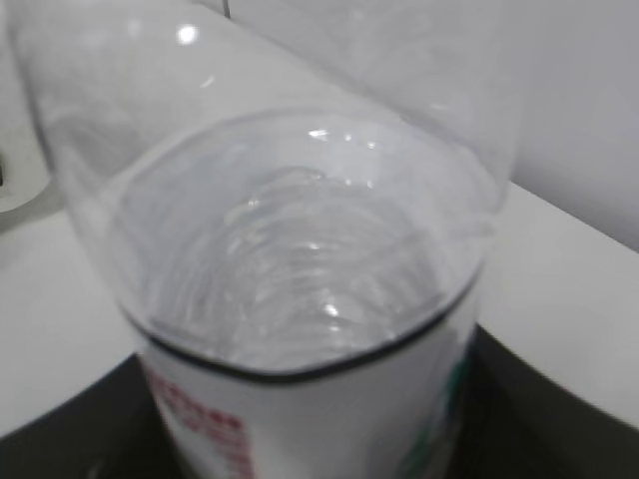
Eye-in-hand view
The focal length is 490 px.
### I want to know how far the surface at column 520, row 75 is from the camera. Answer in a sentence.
From where the picture was taken, the surface at column 520, row 75 is about 299 mm away.

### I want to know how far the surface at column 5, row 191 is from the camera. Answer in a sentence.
From where the picture was taken, the surface at column 5, row 191 is about 337 mm away.

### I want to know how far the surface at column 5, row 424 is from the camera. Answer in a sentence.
From where the picture was taken, the surface at column 5, row 424 is about 243 mm away.

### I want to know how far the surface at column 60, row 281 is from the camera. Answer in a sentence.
From where the picture was taken, the surface at column 60, row 281 is about 294 mm away.

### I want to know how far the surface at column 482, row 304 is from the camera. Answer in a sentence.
From where the picture was taken, the surface at column 482, row 304 is about 287 mm away.

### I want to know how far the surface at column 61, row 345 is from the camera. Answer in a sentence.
From where the picture was taken, the surface at column 61, row 345 is about 269 mm away.

